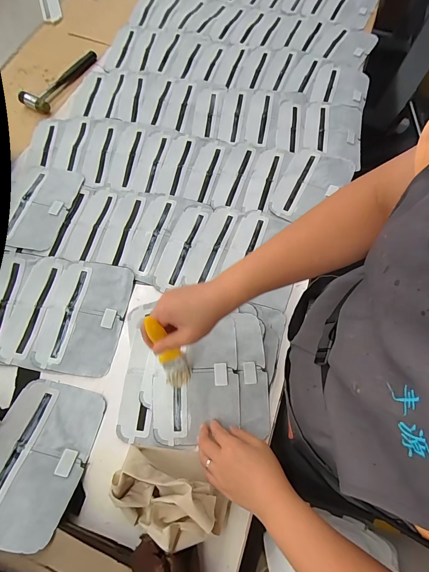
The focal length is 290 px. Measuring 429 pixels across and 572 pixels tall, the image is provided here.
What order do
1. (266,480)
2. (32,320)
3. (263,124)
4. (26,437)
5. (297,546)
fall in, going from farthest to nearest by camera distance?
(263,124) > (32,320) > (26,437) > (266,480) > (297,546)

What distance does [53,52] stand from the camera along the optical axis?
75.4cm

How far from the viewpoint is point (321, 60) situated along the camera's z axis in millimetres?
740

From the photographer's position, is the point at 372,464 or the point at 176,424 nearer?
the point at 372,464

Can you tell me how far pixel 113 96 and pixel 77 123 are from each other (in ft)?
0.367

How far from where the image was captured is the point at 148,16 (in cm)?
83.1

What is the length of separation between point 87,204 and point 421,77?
1.546 meters

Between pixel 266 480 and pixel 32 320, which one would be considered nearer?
pixel 266 480

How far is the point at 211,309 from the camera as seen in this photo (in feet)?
1.093

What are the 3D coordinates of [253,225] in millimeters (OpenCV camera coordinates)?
(76, -118, 571)

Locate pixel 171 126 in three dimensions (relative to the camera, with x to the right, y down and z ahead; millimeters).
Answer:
(-99, -361, 669)

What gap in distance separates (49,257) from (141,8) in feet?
2.655

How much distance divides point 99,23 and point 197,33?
28.2cm

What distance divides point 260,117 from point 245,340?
0.525 metres

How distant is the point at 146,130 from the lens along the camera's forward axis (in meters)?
0.666

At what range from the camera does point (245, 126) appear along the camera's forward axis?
668mm

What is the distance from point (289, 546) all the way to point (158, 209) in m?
0.540

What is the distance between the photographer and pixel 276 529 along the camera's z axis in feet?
0.995

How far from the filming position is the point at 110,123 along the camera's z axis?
0.666 metres

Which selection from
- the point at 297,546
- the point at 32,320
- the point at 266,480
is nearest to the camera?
the point at 297,546

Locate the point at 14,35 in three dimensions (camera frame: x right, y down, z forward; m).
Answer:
(-0.590, -0.737, 0.867)

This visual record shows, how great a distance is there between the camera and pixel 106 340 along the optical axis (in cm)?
48.7

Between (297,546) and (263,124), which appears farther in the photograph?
(263,124)
